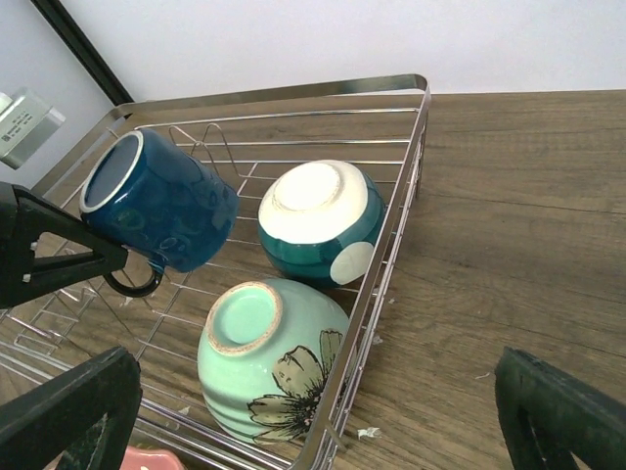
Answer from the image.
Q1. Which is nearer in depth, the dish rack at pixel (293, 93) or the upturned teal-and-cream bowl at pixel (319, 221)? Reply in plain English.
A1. Looks like the upturned teal-and-cream bowl.

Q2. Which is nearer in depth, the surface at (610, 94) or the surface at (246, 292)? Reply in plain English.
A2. Looks like the surface at (246, 292).

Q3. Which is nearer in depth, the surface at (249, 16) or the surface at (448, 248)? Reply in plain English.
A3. Looks like the surface at (448, 248).

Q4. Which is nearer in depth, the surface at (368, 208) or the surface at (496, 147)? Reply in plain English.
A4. Looks like the surface at (368, 208).

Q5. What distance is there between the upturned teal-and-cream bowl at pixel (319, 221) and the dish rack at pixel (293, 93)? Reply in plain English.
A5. It's about 6.5 in.

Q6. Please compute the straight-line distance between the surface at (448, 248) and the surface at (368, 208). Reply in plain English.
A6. That's roughly 3.6 in.

